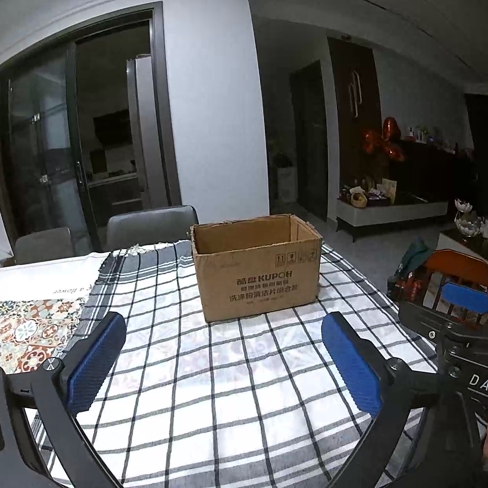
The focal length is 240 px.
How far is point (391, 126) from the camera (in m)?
2.040
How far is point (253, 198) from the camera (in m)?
1.602
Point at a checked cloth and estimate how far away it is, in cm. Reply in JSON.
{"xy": [226, 390], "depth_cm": 30.7}
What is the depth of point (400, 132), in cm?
206.4
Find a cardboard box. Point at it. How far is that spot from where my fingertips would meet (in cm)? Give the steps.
Where the fingertips would meet: at (223, 308), depth ≈ 13.1 cm
Cardboard box: at (256, 271), depth ≈ 41.1 cm
Ahead = object depth − fingertip depth = 41.1 − 13.1 = 28.0 cm
Right of the fingertips ≈ 5.7 cm
Down from the fingertips ≈ 1.0 cm
Total distance = √(ahead² + right² + down²) = √(28.0² + 5.7² + 1.0²) = 28.6 cm
